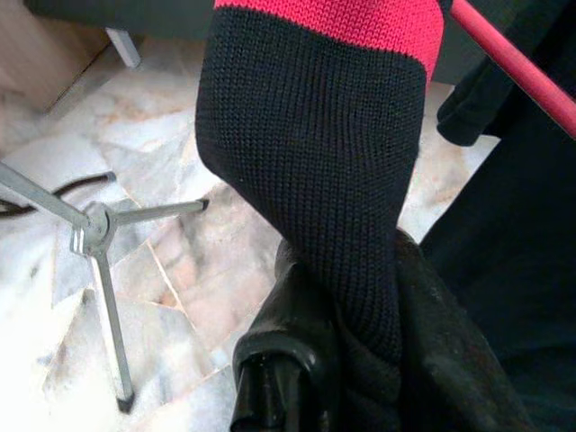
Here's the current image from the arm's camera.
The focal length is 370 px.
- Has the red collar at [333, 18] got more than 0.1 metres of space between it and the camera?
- no
